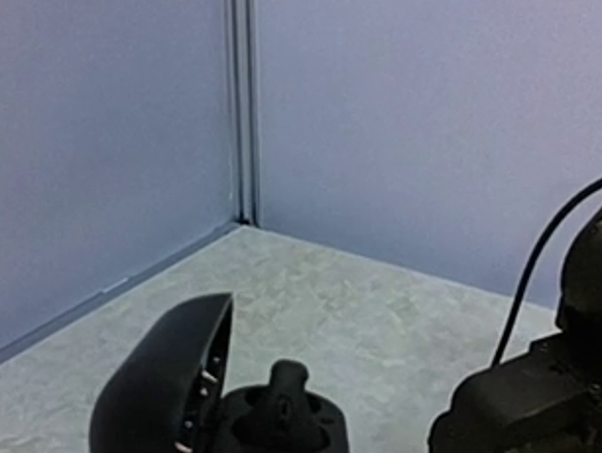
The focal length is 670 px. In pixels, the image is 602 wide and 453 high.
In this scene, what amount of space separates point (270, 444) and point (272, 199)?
945 mm

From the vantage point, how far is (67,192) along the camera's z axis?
746 mm

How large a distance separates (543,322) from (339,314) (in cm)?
24.1

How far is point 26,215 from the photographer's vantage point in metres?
0.699

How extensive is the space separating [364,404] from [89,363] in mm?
287

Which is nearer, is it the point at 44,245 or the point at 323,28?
the point at 44,245

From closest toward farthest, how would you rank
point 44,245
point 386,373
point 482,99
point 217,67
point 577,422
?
point 577,422 → point 386,373 → point 44,245 → point 482,99 → point 217,67

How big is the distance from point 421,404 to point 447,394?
31 millimetres

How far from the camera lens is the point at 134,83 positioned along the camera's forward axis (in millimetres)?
803

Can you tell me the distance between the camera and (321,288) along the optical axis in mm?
822

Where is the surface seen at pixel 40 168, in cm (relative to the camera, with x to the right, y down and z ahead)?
(-28.8, -6.6, 70.3)

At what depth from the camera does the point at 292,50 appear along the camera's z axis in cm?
92.4

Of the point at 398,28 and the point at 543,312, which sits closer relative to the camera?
the point at 543,312

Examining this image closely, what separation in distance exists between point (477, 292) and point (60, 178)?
1.701ft

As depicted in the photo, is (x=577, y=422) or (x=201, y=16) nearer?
(x=577, y=422)

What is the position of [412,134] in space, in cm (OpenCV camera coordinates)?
(14.7, -12.0, 87.2)

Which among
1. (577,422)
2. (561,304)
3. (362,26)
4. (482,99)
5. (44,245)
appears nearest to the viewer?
(577,422)

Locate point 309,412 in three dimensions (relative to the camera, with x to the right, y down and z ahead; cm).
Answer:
(0.2, 2.8, 10.0)

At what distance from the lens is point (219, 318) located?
10.4cm

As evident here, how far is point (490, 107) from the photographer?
0.799 metres

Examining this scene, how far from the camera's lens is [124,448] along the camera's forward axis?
76mm

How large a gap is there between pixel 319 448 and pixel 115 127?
748mm

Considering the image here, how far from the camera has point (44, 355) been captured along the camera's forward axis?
677mm
